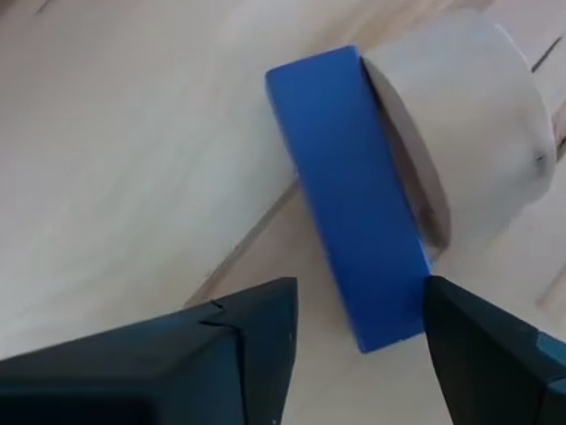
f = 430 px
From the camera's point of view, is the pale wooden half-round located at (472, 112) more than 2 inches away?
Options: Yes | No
Yes
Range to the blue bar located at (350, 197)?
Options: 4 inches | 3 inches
4 inches
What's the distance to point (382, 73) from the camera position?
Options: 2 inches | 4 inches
4 inches
